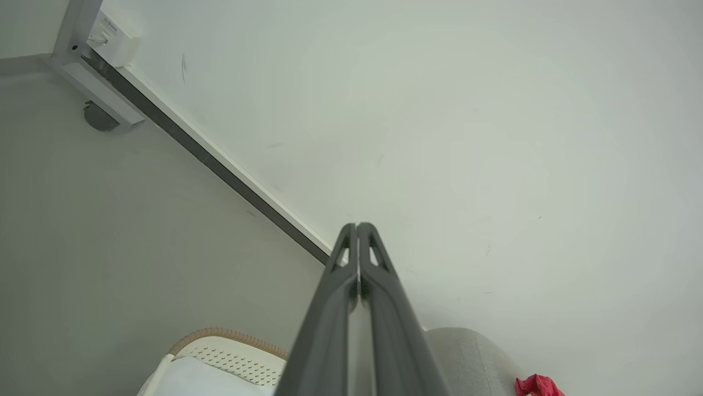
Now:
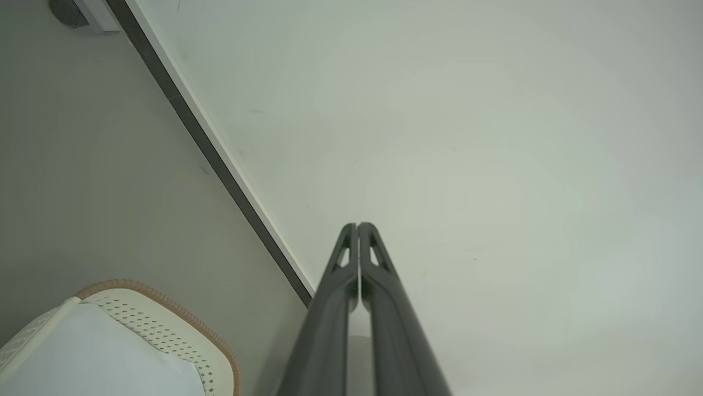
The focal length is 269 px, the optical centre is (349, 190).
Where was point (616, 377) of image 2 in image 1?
out of view
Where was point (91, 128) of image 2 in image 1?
[147, 207]
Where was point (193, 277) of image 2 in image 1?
[268, 311]
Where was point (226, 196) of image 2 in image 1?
[277, 230]
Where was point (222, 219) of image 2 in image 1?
[280, 251]
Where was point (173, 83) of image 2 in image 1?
[201, 147]
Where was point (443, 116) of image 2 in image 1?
[453, 82]
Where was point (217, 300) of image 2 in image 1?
[296, 327]
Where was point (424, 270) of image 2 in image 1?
[492, 244]
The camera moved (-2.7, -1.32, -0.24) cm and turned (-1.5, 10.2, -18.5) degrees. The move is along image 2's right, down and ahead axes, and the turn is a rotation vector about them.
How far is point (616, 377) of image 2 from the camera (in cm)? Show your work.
In image 1: out of view, so can't triangulate
Depth by eye ~ 95.7 cm
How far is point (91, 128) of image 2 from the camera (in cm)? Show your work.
In image 1: (147, 207)
Lens distortion: too large to triangulate
Depth by eye ~ 43.6 cm
